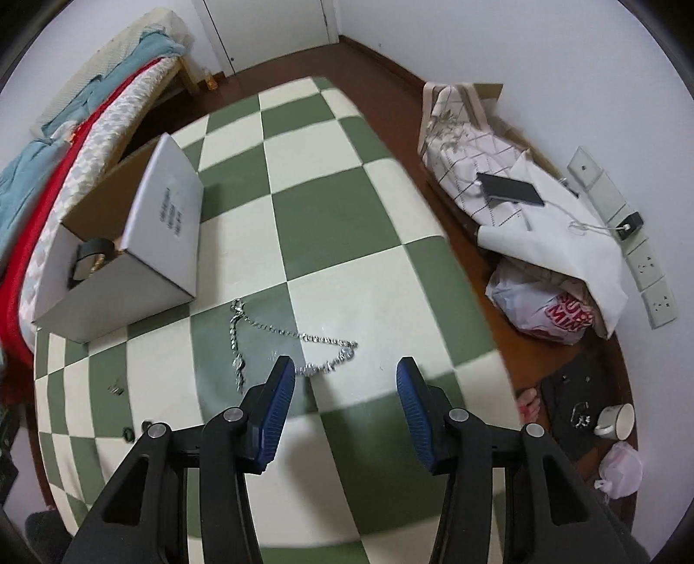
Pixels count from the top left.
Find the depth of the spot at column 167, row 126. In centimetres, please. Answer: Approx. 121.7 cm.
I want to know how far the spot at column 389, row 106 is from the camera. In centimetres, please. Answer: Approx. 91.6 cm.
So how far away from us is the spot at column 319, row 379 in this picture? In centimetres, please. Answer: Approx. 13.7 cm.
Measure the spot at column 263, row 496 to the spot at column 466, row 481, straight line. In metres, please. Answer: Approx. 0.124 m.
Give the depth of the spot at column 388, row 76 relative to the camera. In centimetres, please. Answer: Approx. 104.7 cm.
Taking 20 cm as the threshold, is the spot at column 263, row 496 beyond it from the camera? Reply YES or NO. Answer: NO.
